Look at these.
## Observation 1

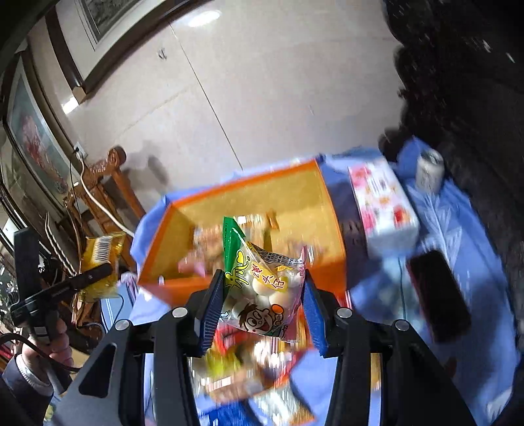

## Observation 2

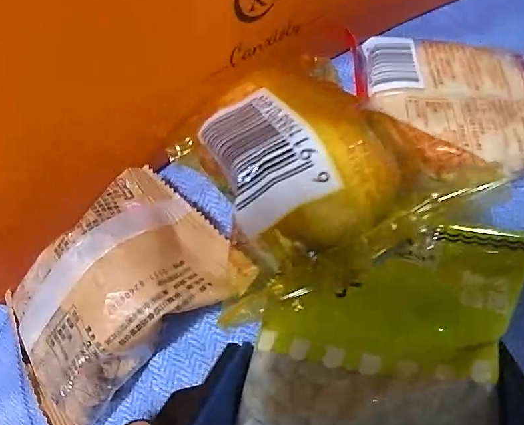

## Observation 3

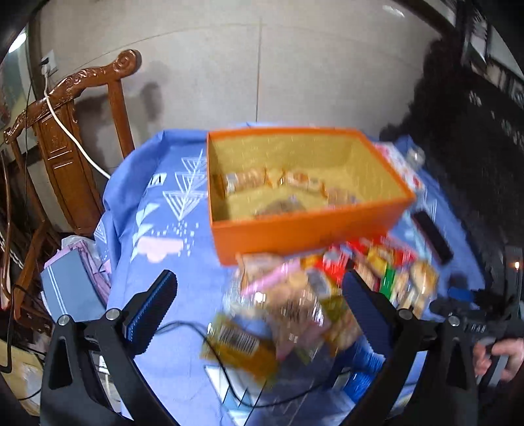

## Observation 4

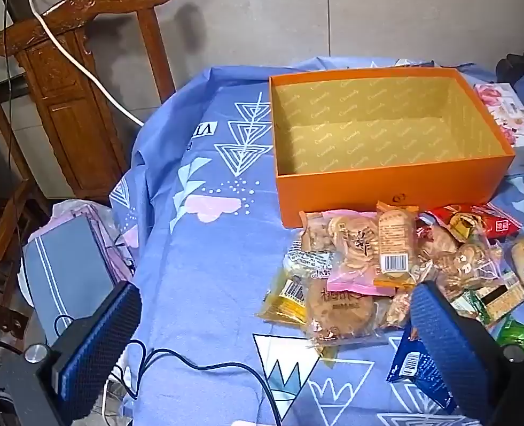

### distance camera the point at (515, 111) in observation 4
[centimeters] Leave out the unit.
43.3

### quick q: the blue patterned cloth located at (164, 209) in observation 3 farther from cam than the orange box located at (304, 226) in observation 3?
yep

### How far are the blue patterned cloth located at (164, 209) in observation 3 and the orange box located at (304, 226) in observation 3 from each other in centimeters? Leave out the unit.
28.0

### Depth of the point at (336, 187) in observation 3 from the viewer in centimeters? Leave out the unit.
43.5

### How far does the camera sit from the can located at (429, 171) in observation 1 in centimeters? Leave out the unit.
29.0

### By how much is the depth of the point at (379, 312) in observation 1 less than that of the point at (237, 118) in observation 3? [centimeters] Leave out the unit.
28.2

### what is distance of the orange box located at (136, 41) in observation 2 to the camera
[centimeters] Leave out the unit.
12.2

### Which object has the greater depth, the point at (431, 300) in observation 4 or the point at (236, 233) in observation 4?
point at (236, 233) in observation 4

